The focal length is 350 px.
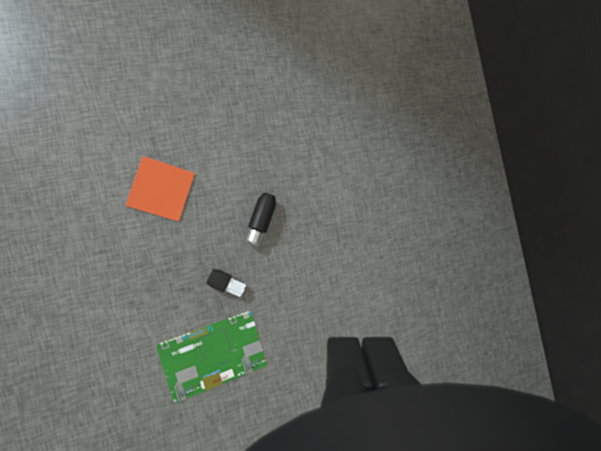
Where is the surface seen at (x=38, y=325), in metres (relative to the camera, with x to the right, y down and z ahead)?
(-0.209, 0.080, 0.277)

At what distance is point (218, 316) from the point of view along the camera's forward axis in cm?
31.7

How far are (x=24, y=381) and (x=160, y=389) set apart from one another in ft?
0.335

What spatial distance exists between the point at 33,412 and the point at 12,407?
1.5 cm

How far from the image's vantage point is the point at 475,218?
0.403 metres

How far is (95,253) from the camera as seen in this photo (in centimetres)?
29.1

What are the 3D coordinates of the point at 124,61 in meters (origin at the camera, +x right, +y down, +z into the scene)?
(-0.154, -0.143, 0.303)

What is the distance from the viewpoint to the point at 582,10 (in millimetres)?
460

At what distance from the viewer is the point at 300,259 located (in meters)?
0.342

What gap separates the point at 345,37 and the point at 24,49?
0.288 meters

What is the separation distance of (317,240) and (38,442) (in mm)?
284

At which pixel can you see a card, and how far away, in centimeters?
(210, 356), 31.3 centimeters

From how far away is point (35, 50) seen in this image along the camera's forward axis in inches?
11.18

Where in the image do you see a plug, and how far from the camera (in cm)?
(261, 218), 31.4 cm

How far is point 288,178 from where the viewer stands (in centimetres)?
34.2

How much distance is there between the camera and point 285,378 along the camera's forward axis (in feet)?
1.092

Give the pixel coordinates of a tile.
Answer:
(160,189)
